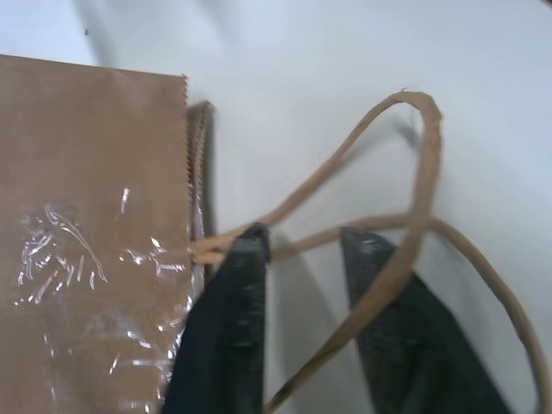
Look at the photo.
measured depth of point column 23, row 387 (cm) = 9.6
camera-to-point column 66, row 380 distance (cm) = 9.8
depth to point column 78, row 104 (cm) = 11.3
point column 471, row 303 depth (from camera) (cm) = 8.6
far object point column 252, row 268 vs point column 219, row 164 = point column 219, row 164
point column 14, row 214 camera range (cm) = 10.8
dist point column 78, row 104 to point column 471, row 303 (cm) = 13.3
